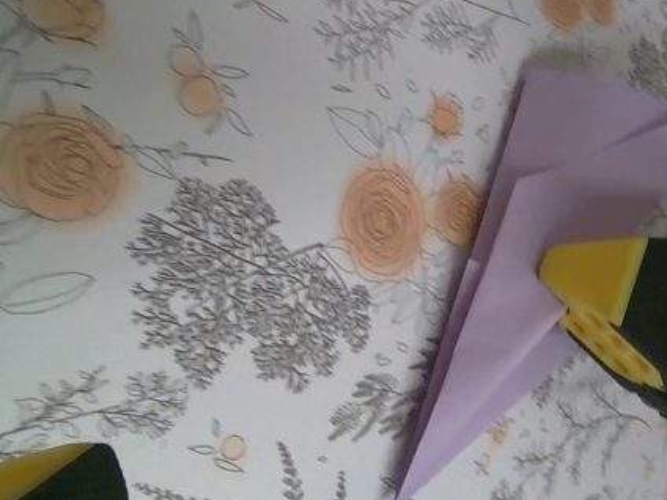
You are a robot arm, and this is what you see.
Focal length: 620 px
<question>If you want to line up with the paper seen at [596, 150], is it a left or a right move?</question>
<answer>right</answer>
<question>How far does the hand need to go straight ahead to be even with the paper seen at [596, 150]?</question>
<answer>20.7 centimeters</answer>
